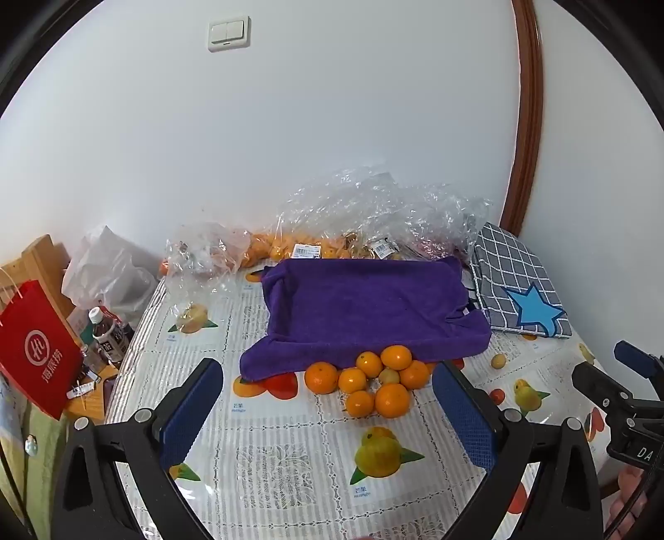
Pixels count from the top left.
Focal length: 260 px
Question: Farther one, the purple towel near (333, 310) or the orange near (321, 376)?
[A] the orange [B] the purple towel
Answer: B

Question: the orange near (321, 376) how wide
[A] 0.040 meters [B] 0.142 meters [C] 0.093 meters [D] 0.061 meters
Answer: A

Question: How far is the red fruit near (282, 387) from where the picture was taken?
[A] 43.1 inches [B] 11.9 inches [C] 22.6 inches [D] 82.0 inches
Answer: B

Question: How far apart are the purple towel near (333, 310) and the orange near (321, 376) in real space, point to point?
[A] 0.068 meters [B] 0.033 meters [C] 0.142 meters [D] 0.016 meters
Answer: C

